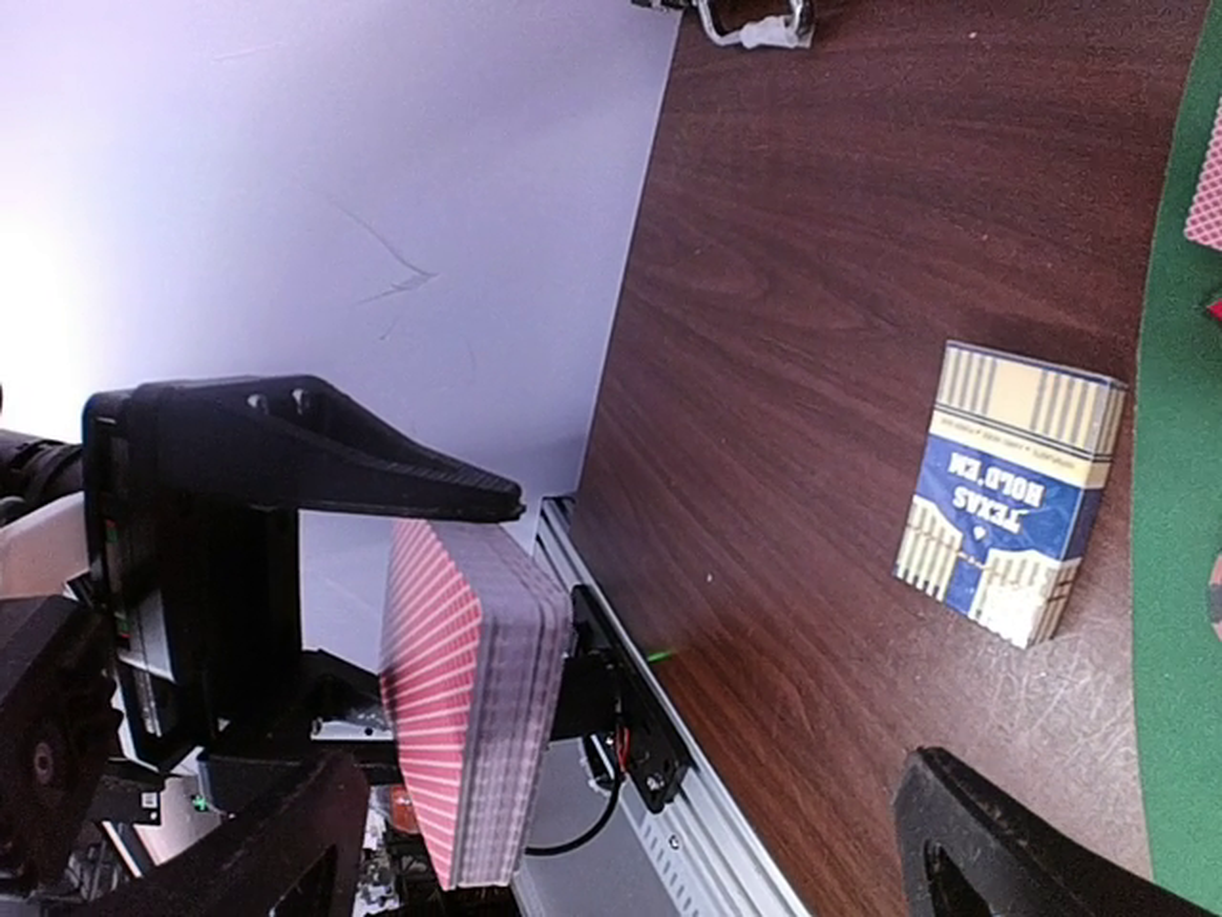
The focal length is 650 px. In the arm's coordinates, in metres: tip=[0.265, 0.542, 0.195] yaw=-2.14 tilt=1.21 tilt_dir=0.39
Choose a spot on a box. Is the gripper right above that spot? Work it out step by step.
Box: at (1016, 467)
Where the gripper would land: (1112, 646)
Error right in the image ≈ -0.023 m
Error up in the image ≈ 0.062 m
Image right, in the arm's axes = (cos(yaw), sin(yaw)) = (cos(-2.14), sin(-2.14)) = (-0.539, -0.842)
Image up, in the arm's axes = (-sin(yaw), cos(yaw)) = (0.842, -0.539)
Move = error right × image right + error up × image up = -0.023 × (-0.539, -0.842) + 0.062 × (0.842, -0.539) = (0.065, -0.014) m
Target = tip + move = (0.265, 0.542) + (0.065, -0.014) = (0.330, 0.528) m
Distance to move = √(0.065² + (-0.014)²) = 0.066 m
Lined up (within 0.02 m)? 0.066 ≥ 0.02, so no
